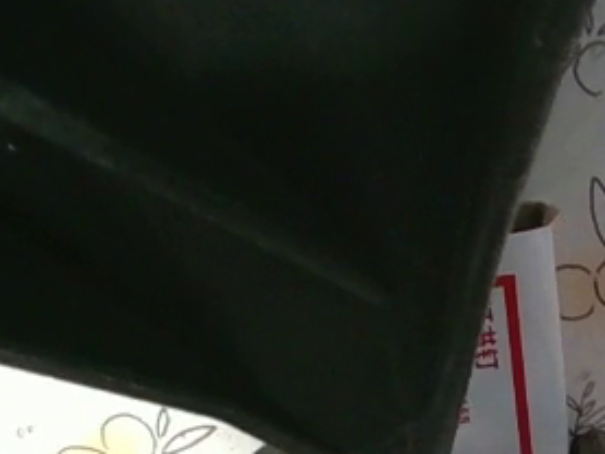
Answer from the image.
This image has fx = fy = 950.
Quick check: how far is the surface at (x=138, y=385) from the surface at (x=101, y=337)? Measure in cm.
0.6

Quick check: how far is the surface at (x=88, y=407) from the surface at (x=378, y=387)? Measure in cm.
7.2

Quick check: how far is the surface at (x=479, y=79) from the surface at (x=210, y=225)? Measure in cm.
2.7

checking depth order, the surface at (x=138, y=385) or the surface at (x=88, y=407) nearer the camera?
surface at (x=138, y=385)

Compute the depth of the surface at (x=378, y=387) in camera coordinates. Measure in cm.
9.7

